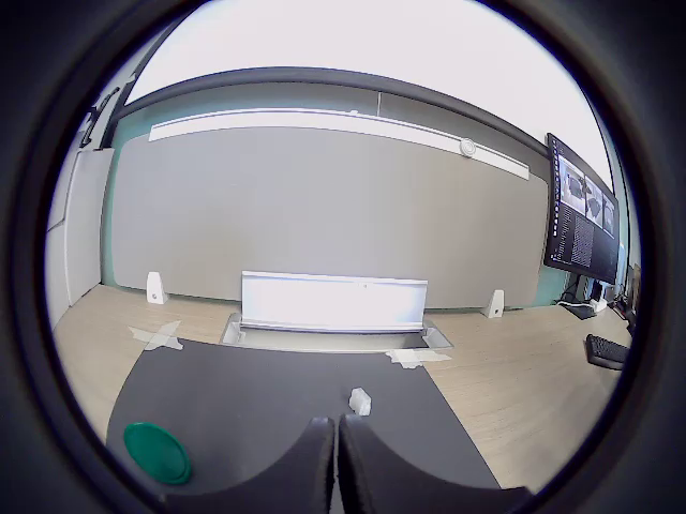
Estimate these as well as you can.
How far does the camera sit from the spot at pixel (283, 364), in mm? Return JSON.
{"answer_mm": 358}
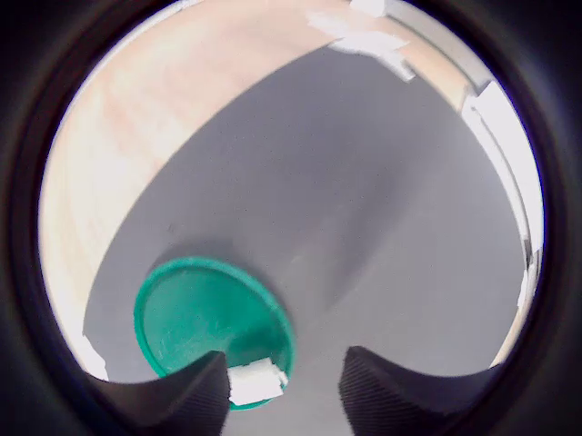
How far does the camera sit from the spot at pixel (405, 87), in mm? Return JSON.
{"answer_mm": 147}
